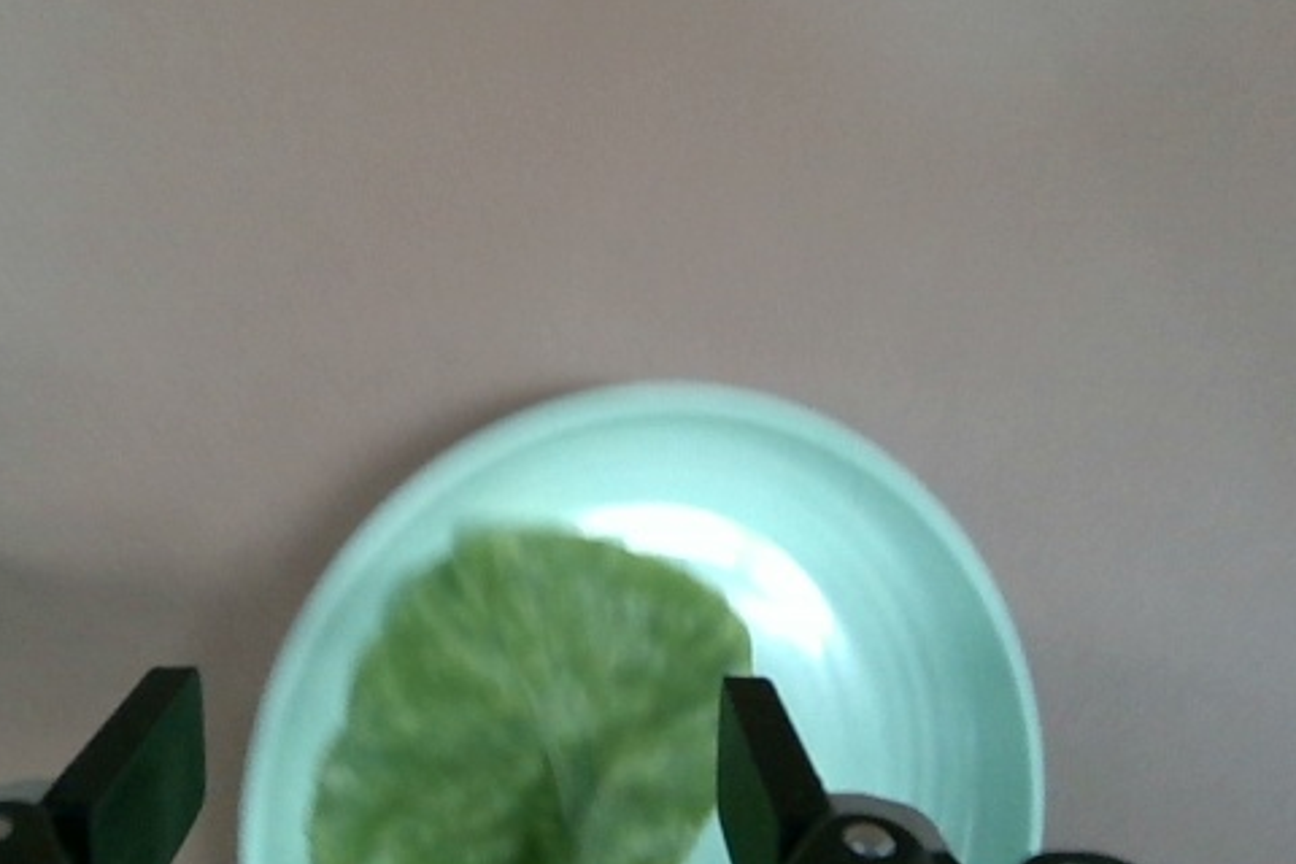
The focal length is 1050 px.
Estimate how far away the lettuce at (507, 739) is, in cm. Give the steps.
Real size ≈ 8.5 cm
Opposite edges: (357, 672), (699, 825)
Apparent size = √((699 - 357)² + (825 - 672)²) = 375 px
Depth = focal length · real size / apparent size = 1050 · 8.5 / 375 = 23.8 cm
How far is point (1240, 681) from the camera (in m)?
0.303
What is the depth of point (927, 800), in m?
0.258
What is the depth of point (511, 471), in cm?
25.0
